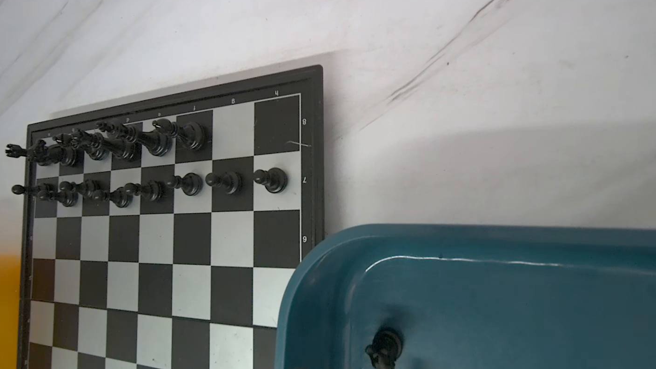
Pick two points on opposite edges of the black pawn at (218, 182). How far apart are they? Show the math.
Physical span ≈ 2.3 cm
Edge pixels: (206, 182), (241, 182)
Apparent span = 241 - 206 = 35 px
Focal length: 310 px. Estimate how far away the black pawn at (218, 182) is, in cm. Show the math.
Distance from the camera = focal length · physical span / apparent span = 310 · 2.3 / 35 = 20.4 cm
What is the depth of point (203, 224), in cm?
22.7
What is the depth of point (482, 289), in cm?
17.7
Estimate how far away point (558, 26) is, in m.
0.17
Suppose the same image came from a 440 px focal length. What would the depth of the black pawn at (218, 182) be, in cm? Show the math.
Distance from the camera = focal length · physical span / apparent span = 440 · 2.3 / 35 = 28.9 cm
